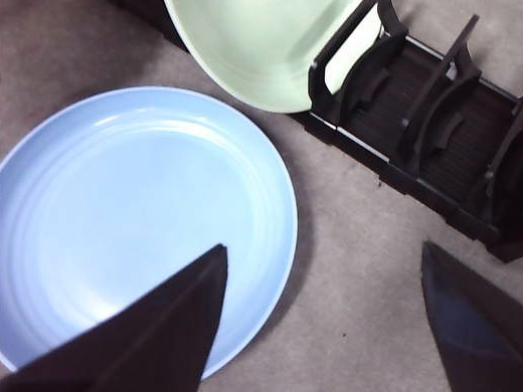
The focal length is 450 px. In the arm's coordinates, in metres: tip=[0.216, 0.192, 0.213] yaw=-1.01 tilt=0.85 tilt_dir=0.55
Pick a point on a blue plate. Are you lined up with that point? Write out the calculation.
Blue plate: at (140, 178)
Spot straight below the gripper: (319, 332)
Error right in the picture ~ -0.127 m
Error up in the picture ~ 0.099 m
Picture right, in the arm's axes = (cos(yaw), sin(yaw)) = (cos(-1.01), sin(-1.01)) = (0.532, -0.847)
Picture up, in the arm's axes = (-sin(yaw), cos(yaw)) = (0.847, 0.532)
Move = error right * picture right + error up * picture up = -0.127 * (0.532, -0.847) + 0.099 * (0.847, 0.532) = (0.016, 0.160) m
Goal = tip + move = (0.216, 0.192) + (0.016, 0.160) = (0.232, 0.352) m
Length of the move = sqrt(0.016**2 + 0.160**2) = 0.161 m
Lined up (within 0.02 m)? 0.161 >= 0.02, so no
